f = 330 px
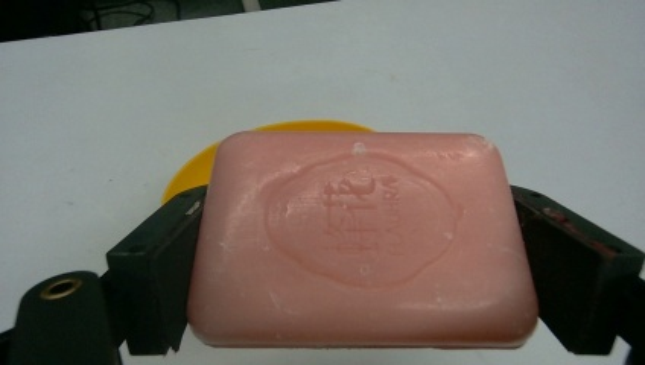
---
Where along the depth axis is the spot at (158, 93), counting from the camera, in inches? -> ~10.4 inches
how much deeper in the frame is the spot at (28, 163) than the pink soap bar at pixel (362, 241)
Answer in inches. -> ~6.0 inches
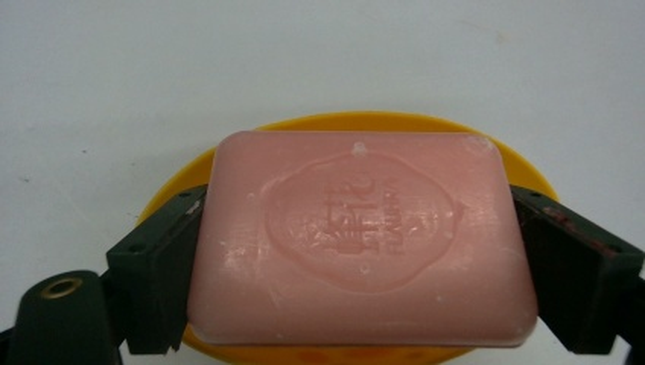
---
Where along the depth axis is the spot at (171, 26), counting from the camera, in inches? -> ~7.3 inches
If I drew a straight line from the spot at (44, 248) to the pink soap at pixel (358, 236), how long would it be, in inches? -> ~5.6 inches
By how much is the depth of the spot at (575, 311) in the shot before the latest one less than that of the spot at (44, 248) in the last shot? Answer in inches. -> 2.8 inches
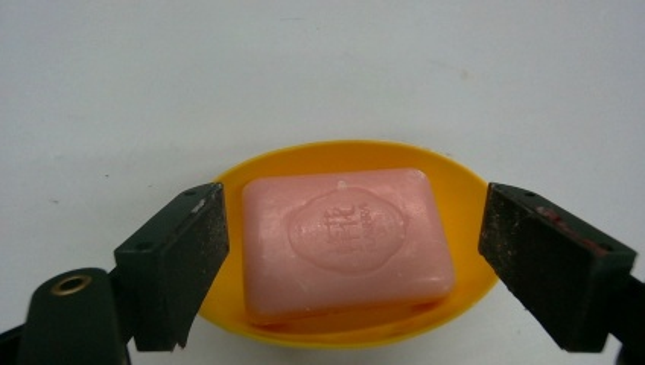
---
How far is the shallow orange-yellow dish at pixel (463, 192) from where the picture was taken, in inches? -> ~5.5 inches
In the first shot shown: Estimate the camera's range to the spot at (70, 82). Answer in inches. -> ~10.4 inches
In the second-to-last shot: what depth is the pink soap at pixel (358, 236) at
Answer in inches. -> ~2.8 inches
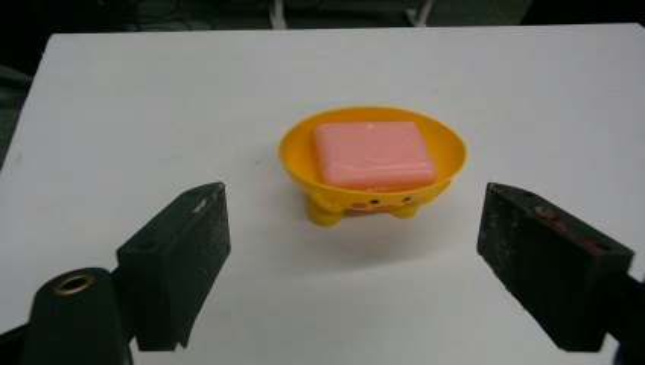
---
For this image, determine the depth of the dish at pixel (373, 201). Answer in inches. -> ~7.8 inches
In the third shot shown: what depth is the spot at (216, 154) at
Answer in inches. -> ~7.5 inches
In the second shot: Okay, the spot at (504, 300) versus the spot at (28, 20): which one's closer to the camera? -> the spot at (504, 300)
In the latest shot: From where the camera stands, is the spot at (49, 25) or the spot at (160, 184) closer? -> the spot at (160, 184)
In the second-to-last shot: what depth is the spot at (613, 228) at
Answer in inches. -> ~7.7 inches
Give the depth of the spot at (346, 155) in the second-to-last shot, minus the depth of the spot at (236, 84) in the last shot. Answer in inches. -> -7.1 inches
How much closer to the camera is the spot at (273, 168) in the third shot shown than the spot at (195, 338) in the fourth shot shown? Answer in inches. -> 2.2 inches
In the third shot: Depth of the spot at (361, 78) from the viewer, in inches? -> ~8.9 inches
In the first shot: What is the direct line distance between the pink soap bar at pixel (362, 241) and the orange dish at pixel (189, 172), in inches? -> ~5.0 inches
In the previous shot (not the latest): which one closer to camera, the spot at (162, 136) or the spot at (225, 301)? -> the spot at (225, 301)
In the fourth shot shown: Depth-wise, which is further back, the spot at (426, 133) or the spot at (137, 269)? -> the spot at (426, 133)
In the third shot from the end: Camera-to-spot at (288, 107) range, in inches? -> ~6.8 inches
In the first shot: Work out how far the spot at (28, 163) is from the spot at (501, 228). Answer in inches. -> ~11.3 inches
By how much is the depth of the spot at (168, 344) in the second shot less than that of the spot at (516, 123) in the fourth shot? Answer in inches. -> 10.7 inches
